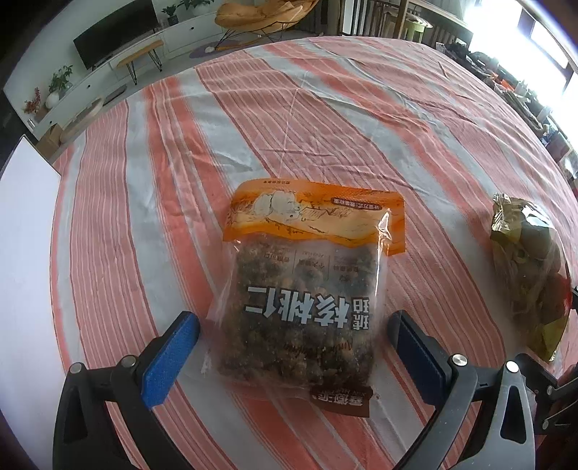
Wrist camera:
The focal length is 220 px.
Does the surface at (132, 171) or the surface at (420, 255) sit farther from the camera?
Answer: surface at (132, 171)
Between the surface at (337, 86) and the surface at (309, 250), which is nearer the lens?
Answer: surface at (309, 250)
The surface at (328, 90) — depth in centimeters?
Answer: 18.6
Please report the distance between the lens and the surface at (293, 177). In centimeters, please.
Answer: 14.4
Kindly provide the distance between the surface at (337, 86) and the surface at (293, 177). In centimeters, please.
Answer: 14.2
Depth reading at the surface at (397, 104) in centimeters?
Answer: 18.1
